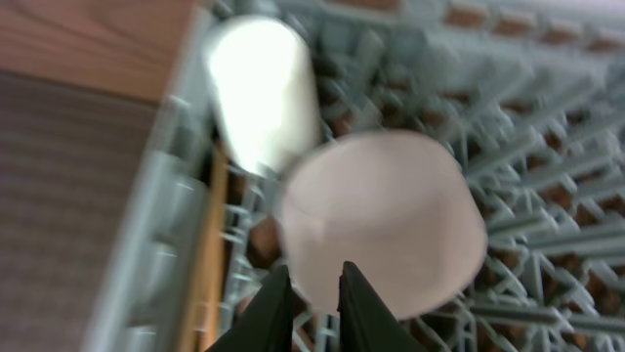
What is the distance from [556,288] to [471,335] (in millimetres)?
84

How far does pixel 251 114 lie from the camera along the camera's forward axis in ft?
0.612

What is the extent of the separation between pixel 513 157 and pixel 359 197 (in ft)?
0.558

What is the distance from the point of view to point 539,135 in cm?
30.0

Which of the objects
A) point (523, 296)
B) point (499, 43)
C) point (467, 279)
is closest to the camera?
point (467, 279)

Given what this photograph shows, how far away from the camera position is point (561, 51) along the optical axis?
0.867 ft

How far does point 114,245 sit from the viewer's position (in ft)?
0.771

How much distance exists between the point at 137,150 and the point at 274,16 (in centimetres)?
16.0

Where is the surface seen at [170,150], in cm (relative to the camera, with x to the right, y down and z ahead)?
(-7.3, -1.3, 16.6)

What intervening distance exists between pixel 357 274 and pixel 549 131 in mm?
317

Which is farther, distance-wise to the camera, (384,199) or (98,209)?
(98,209)

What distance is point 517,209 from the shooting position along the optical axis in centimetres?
26.8

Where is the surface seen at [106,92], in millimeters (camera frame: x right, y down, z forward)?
(-180, -73, 279)

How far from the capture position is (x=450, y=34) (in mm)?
263

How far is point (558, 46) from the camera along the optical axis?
262mm

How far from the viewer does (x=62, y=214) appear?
23.9 cm

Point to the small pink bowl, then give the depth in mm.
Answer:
(380, 220), 162 mm

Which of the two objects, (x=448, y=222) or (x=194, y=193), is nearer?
(x=448, y=222)
